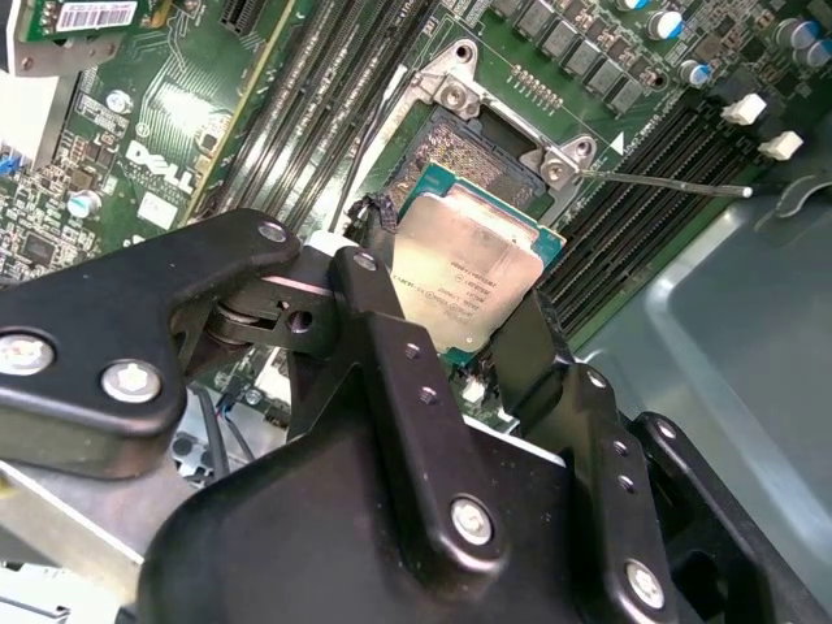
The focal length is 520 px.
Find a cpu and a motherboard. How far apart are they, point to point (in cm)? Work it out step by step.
Cpu: pixel (477, 280), depth: about 15.0 cm
Motherboard: pixel (169, 143), depth: about 19.3 cm
Difference across the image: about 12.3 cm
Depth difference = 19.3 - 15.0 = 4.3 cm
Straight-line distance = sqrt(difference across the image^2 + depth difference^2) = sqrt(12.3^2 + 4.3^2) = 13.0 cm
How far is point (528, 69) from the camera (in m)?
0.178
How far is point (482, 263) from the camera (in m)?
0.147
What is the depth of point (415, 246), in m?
0.145
